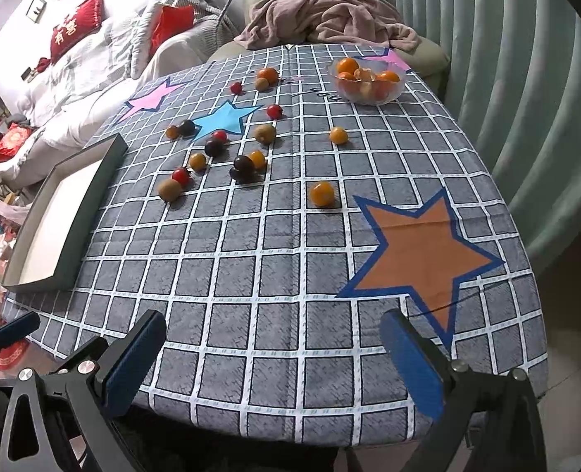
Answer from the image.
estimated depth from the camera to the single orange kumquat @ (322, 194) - 23 cm
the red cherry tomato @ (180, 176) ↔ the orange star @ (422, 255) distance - 27 cm
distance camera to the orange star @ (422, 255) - 20 cm
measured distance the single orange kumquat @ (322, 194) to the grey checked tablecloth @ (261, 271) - 9 cm
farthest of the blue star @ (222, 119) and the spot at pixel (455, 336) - the blue star @ (222, 119)
